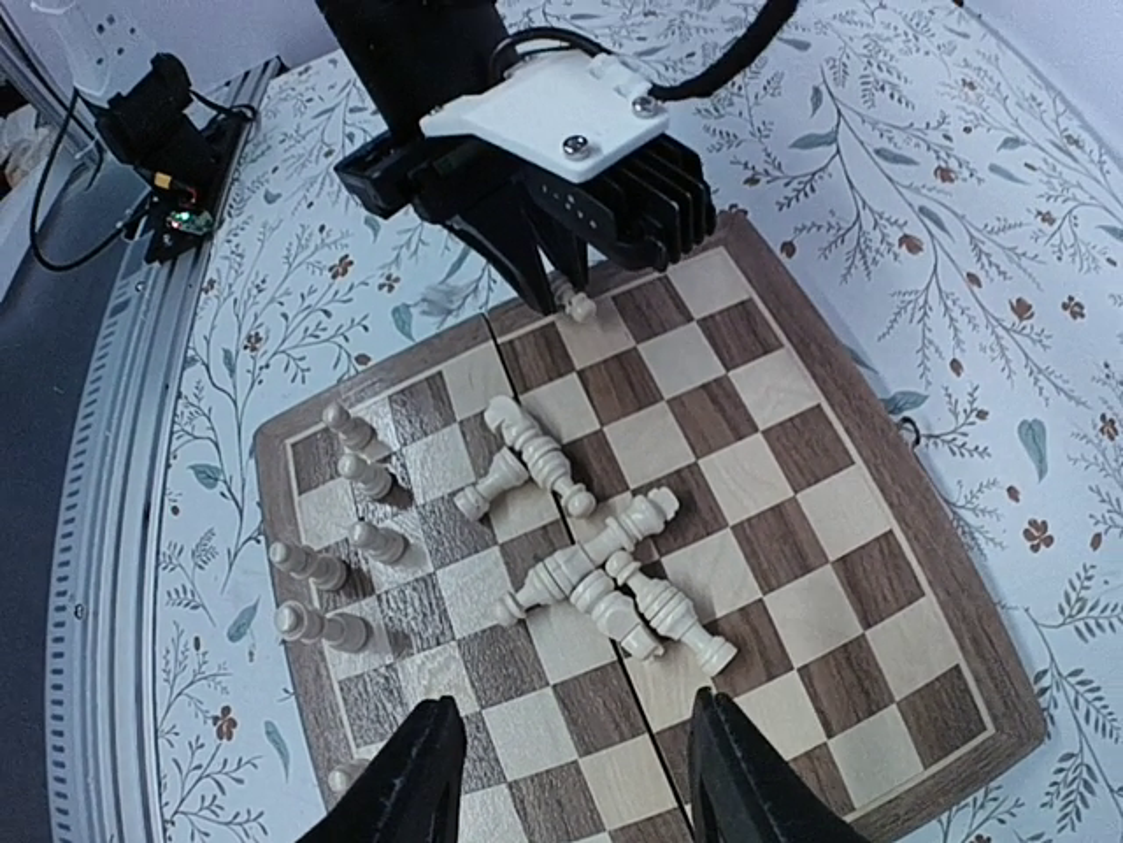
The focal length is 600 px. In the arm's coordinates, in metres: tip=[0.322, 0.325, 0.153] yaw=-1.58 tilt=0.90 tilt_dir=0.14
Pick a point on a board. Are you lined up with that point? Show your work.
Board: at (813, 548)
Where the gripper would land if lowered vertically: (634, 702)
Gap right in the image ≈ 0.073 m
Gap up in the image ≈ 0.052 m
Image right, in the arm's axes = (cos(yaw), sin(yaw)) = (cos(-1.58), sin(-1.58)) = (-0.009, -1.000)
Image up, in the arm's axes = (-sin(yaw), cos(yaw)) = (1.000, -0.009)
Move = gap right × image right + gap up × image up = 0.073 × (-0.009, -1.000) + 0.052 × (1.000, -0.009) = (0.051, -0.073) m
New position = tip + move = (0.322, 0.325) + (0.051, -0.073) = (0.373, 0.252) m
Distance to move = √(0.051² + (-0.073)²) = 0.089 m
Lined up (within 0.02 m)? 0.089 ≥ 0.02, so no
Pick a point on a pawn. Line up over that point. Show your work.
Pawn: at (383, 543)
Where the gripper would land if lowered vertically: (634, 702)
Gap right in the image ≈ -0.099 m
Gap up in the image ≈ 0.063 m
Image right, in the arm's axes = (cos(yaw), sin(yaw)) = (cos(-1.58), sin(-1.58)) = (-0.009, -1.000)
Image up, in the arm's axes = (-sin(yaw), cos(yaw)) = (1.000, -0.009)
Move = gap right × image right + gap up × image up = -0.099 × (-0.009, -1.000) + 0.063 × (1.000, -0.009) = (0.064, 0.098) m
New position = tip + move = (0.322, 0.325) + (0.064, 0.098) = (0.386, 0.423) m
Distance to move = √(0.064² + 0.098²) = 0.117 m
Lined up before moving (within 0.02 m)? 0.117 ≥ 0.02, so no
